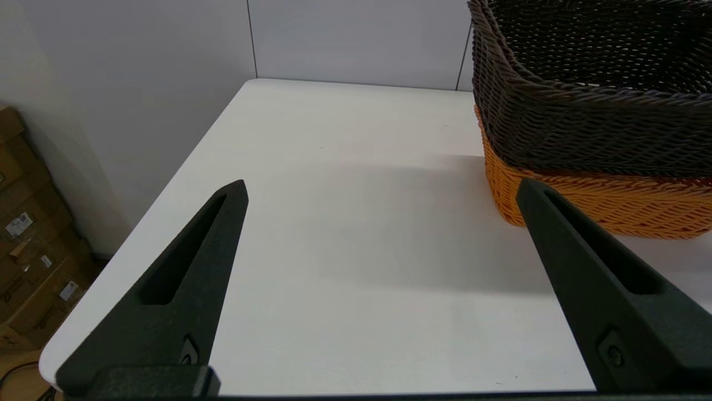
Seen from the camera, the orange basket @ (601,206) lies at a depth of 361 millimeters.
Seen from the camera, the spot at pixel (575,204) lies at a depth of 357 millimeters.
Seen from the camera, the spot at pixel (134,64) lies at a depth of 695 millimeters.
